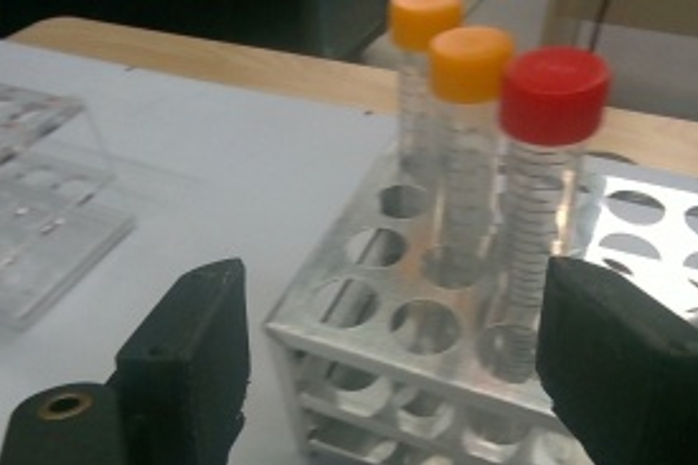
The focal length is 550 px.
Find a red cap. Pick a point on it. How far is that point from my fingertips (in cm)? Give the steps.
Where the fingertips would meet: pixel (398, 337), depth ≈ 11.2 cm
Red cap: pixel (554, 90), depth ≈ 10.2 cm
Ahead = object depth − fingertip depth = 10.2 − 11.2 = -1.0 cm
Right of the fingertips ≈ 2.8 cm
Down from the fingertips ≈ -4.6 cm
Total distance = √(ahead² + right² + down²) = √((-1.0)² + 2.8² + (-4.6)²) = 5.5 cm
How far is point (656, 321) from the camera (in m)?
0.078
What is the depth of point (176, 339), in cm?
7.6
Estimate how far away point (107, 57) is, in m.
0.484
